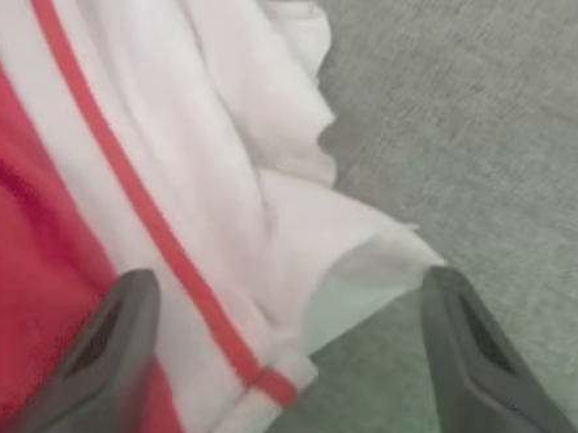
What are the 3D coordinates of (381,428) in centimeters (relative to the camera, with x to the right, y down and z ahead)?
(1.7, 4.0, 12.4)

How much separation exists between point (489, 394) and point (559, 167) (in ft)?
0.246

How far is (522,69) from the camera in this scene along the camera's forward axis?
148 millimetres

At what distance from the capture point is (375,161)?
0.459 feet

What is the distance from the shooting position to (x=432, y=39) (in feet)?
0.493

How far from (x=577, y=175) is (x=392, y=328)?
0.175 ft

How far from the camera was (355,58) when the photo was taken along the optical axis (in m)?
0.148

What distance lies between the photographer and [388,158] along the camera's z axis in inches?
5.51

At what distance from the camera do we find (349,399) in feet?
0.411

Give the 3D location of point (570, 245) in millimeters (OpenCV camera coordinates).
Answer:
(58, 6, 135)

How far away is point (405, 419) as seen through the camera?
12.4 centimetres

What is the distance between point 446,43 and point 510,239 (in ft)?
0.160

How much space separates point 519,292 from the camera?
0.431ft

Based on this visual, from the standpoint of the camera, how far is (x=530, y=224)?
13.6 centimetres

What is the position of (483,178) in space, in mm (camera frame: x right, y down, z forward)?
(42, -8, 139)
